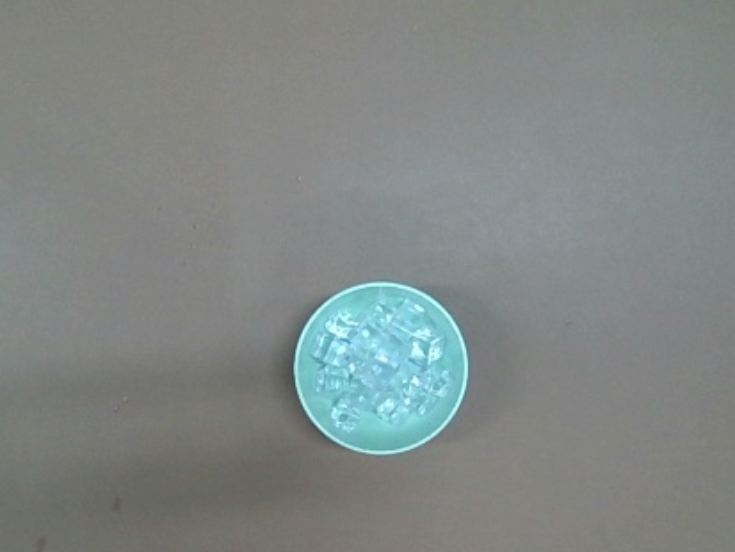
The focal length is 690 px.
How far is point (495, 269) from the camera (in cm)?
57.6
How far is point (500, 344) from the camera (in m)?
0.583
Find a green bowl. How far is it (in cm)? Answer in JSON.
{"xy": [383, 367], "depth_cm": 55.8}
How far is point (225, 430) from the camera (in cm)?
59.2
